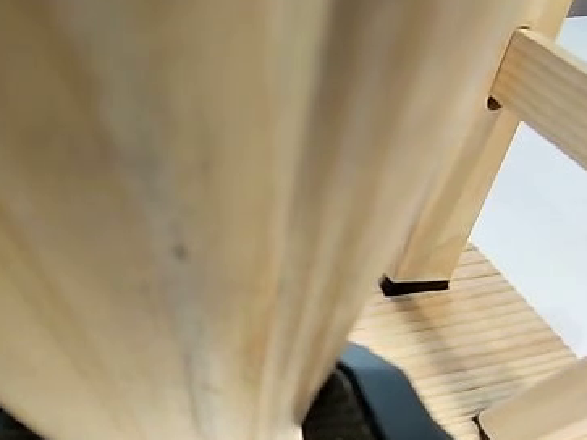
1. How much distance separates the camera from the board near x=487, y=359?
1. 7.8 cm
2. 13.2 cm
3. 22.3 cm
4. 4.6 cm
3
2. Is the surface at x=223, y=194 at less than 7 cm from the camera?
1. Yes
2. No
1
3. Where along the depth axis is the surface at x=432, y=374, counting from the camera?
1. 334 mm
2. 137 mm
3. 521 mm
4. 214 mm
4
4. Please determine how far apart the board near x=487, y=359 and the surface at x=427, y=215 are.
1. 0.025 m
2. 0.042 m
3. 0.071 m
3
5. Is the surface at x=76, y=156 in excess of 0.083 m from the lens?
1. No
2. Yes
1
